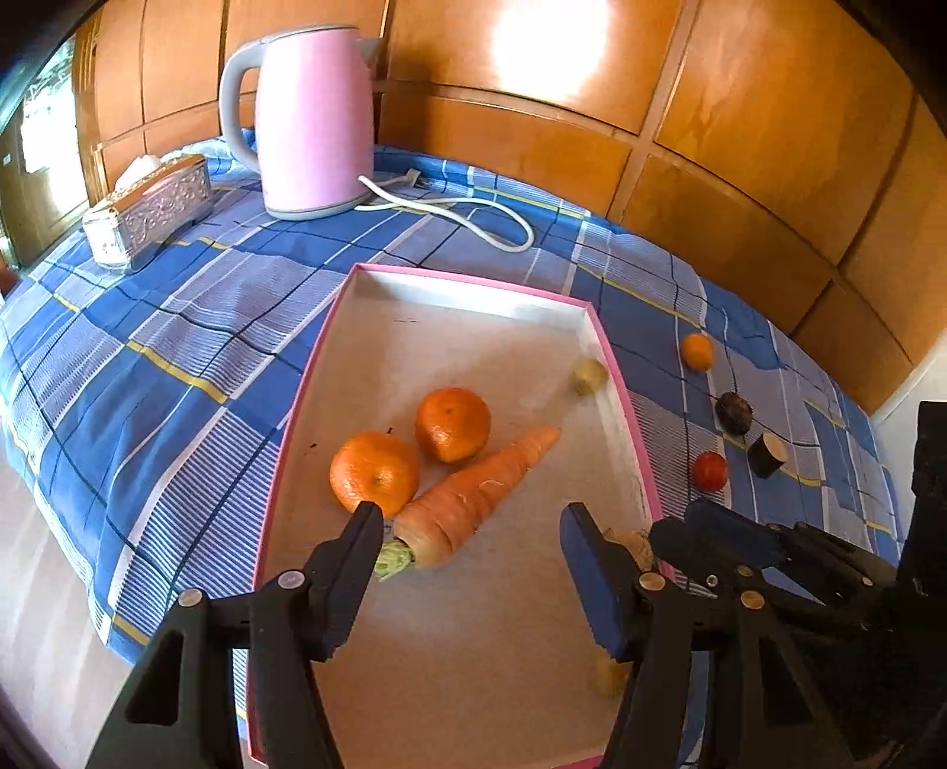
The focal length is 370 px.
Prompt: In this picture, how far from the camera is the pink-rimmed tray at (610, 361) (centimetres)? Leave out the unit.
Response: 24.0

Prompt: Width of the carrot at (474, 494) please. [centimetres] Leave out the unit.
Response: 2.6

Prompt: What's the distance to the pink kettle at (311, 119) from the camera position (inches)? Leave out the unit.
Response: 10.3

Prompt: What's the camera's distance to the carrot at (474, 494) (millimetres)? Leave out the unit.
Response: 159

